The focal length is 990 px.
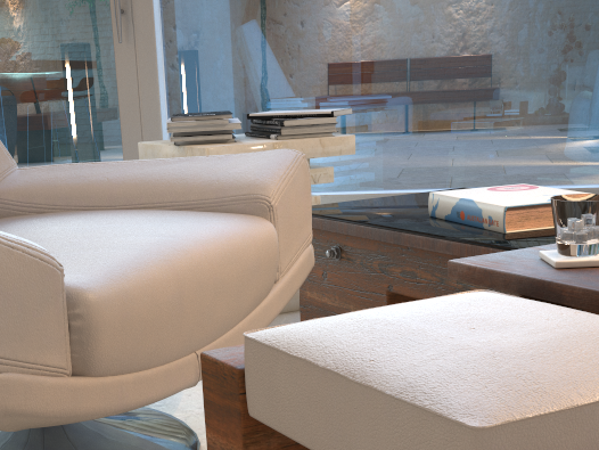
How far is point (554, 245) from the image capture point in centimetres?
168

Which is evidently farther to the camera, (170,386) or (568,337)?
(170,386)

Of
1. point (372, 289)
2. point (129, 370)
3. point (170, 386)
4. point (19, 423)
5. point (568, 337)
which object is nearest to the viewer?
point (568, 337)

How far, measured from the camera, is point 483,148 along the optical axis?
3.93 m

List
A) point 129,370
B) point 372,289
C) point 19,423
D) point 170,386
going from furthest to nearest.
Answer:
point 372,289, point 170,386, point 129,370, point 19,423

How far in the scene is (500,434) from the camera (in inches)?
31.1

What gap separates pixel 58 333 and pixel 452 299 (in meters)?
0.53

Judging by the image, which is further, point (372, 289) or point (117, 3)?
point (117, 3)

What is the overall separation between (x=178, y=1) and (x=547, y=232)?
7.72ft

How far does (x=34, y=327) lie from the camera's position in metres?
1.29

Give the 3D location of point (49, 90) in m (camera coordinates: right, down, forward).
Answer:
(-1.02, -0.54, 4.17)

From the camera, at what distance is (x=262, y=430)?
1.15 meters

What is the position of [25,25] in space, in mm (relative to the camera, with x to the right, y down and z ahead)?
(-1106, -790, 4146)

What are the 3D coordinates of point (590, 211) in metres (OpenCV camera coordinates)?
(0.41, -0.02, 1.47)

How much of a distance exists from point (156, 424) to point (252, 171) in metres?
0.53

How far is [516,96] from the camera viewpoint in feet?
12.8

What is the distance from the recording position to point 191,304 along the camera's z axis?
160 centimetres

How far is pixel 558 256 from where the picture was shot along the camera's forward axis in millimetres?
1513

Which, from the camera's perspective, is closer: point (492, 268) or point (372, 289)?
point (492, 268)

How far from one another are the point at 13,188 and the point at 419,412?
1.45 metres

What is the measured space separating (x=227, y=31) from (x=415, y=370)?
10.7 ft

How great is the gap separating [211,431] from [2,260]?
337mm

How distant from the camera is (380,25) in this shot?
3.93 meters
